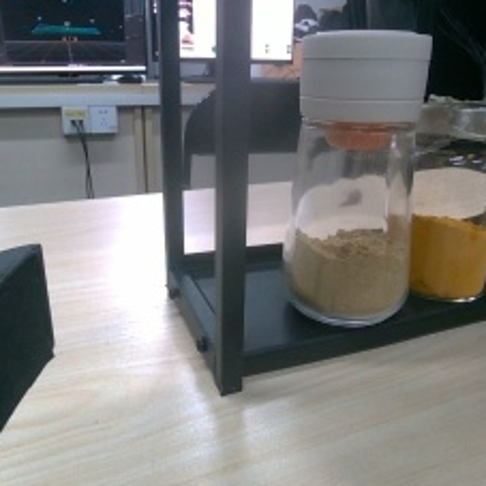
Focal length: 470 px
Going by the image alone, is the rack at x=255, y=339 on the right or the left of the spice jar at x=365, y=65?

left

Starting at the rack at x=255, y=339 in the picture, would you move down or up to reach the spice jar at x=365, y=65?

up

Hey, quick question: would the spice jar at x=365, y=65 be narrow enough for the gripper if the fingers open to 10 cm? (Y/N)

Y.

